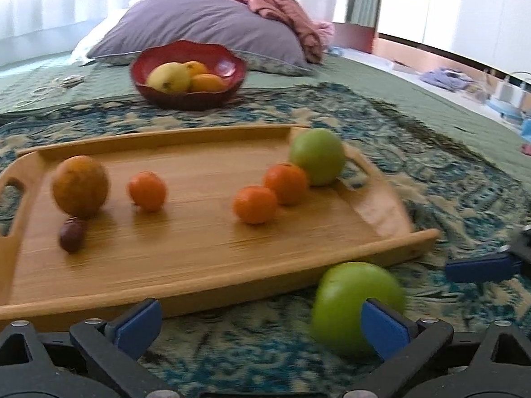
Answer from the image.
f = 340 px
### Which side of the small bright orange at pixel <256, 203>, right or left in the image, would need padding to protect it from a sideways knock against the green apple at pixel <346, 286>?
right

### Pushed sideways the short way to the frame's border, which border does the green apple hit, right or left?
right

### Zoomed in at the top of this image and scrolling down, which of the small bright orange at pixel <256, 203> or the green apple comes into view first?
the small bright orange

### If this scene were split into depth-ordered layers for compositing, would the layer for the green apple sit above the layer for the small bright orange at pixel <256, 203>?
yes

